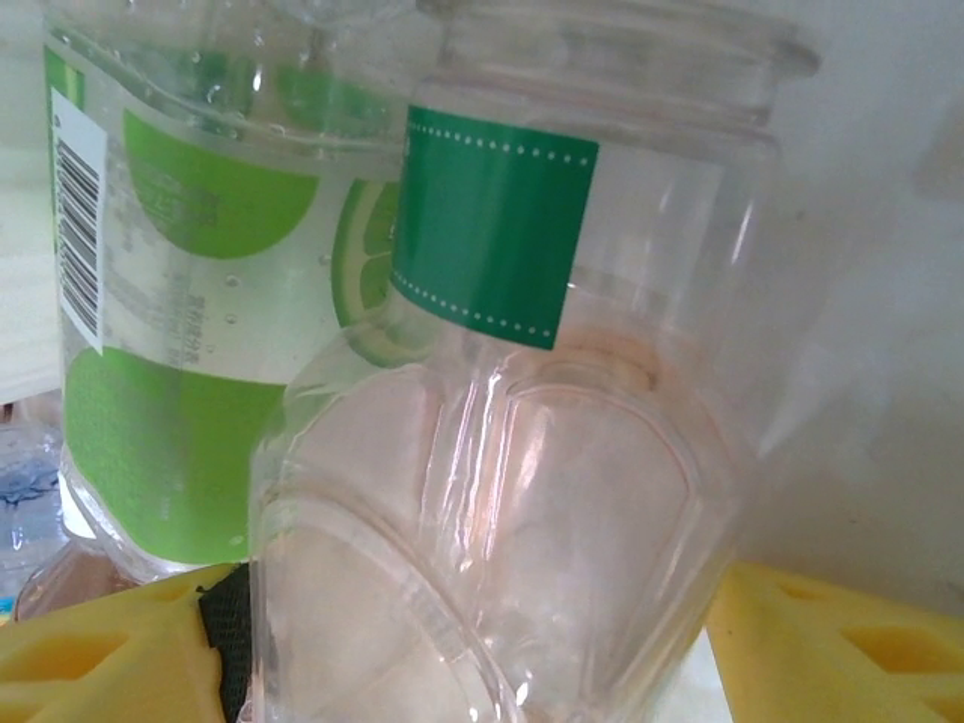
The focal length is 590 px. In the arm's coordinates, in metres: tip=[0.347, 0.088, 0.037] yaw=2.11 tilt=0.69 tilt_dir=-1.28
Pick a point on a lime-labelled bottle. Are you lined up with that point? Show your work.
Lime-labelled bottle: pixel (183, 375)
Going straight down, the gripper lands at: (491, 587)
Offset right in the picture ≈ -0.032 m
Offset up in the picture ≈ 0.036 m
Picture right, in the arm's axes = (cos(yaw), sin(yaw)) = (cos(2.11), sin(2.11)) = (-0.513, 0.858)
Picture up, in the arm's axes = (-sin(yaw), cos(yaw)) = (-0.858, -0.513)
Move = offset right × picture right + offset up × picture up = -0.032 × (-0.513, 0.858) + 0.036 × (-0.858, -0.513) = (-0.014, -0.046) m
Goal = tip + move = (0.347, 0.088) + (-0.014, -0.046) = (0.333, 0.042) m
Length of the move = √((-0.014)² + (-0.046)²) = 0.048 m
Lined up (within 0.02 m)? 0.048 ≥ 0.02, so no
